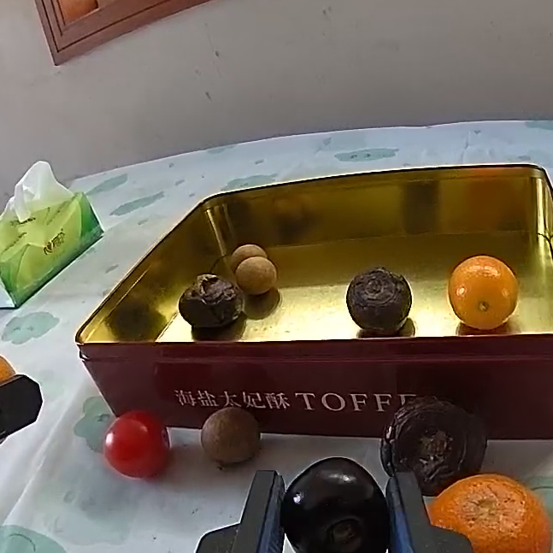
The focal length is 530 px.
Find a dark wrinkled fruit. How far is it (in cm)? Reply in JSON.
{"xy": [377, 295], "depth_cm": 26.8}
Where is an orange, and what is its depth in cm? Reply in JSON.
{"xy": [505, 522], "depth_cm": 14.4}
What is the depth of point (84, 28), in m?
0.733
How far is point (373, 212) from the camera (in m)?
0.346
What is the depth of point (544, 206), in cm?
29.3
